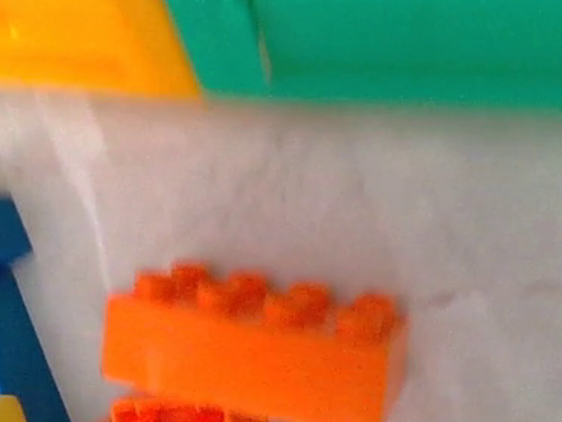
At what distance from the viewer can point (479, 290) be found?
0.136 metres

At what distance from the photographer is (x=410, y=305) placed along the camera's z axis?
0.142 m

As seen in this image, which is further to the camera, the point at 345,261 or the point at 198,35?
the point at 345,261

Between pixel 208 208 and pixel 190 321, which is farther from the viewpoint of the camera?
pixel 208 208

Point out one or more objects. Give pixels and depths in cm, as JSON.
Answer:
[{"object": "long orange brick", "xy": [254, 349], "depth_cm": 12.3}]

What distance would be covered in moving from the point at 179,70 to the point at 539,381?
0.104 m

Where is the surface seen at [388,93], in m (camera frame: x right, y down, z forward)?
(0.020, -0.021, 0.107)

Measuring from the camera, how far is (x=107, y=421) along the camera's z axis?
0.522 ft

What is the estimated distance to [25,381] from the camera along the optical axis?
0.558 feet

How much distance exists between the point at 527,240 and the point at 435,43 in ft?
0.188

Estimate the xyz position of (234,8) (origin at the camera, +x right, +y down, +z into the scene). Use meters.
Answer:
(-0.008, -0.034, 0.100)

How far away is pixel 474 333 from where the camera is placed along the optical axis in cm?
13.7

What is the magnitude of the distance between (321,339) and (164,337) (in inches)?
1.39

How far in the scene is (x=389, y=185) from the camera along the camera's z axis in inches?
5.59

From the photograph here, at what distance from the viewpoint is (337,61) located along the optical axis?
0.105 metres

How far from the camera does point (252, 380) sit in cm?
12.3

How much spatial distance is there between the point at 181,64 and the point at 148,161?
0.052 m

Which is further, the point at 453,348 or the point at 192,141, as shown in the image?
the point at 192,141
